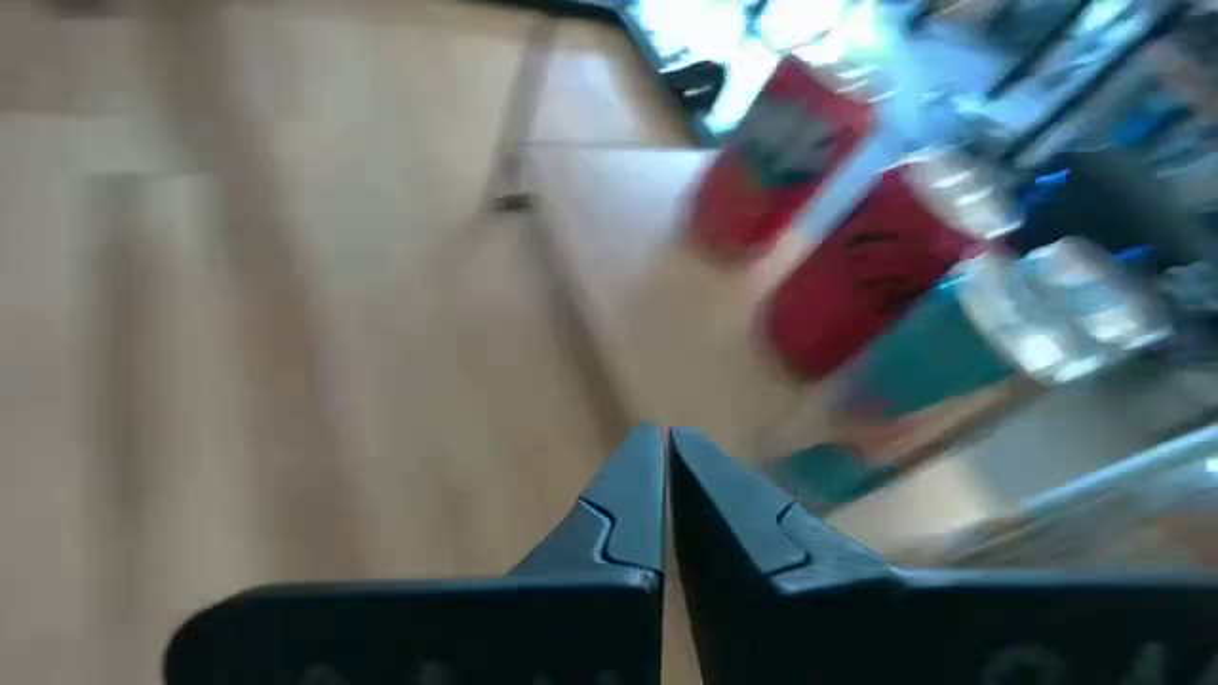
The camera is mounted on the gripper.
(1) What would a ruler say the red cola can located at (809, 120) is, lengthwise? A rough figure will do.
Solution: approximately 12 cm
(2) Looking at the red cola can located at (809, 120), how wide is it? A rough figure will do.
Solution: approximately 5 cm
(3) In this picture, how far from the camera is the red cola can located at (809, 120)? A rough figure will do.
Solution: approximately 30 cm
